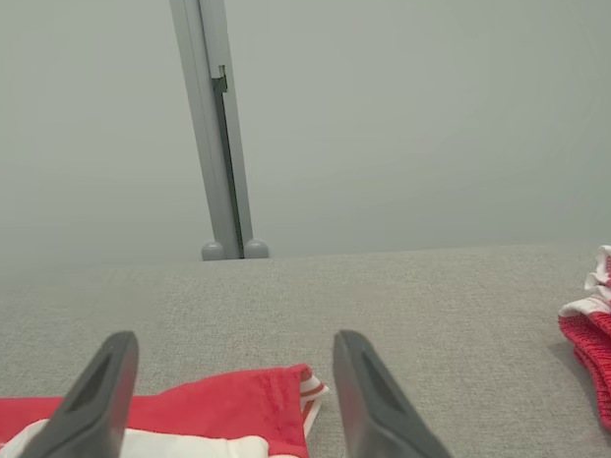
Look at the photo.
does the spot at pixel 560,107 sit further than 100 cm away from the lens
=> no
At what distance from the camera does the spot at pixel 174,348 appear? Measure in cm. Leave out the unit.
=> 31.9
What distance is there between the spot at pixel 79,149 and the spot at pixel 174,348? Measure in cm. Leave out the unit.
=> 54.8
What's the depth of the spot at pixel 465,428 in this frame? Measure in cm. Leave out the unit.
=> 25.4
